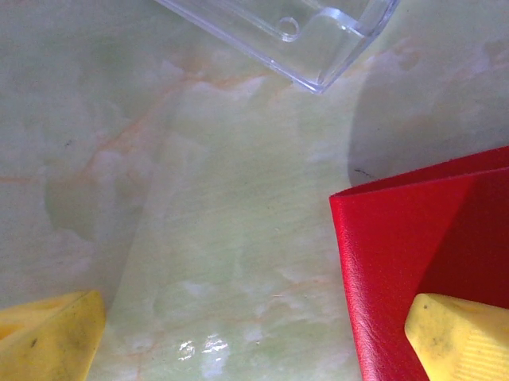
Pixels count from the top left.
Estimate the straight-line distance from the gripper tips to the red card at column 423, row 230. (Unit: cm)
=> Estimated at 5.0cm.
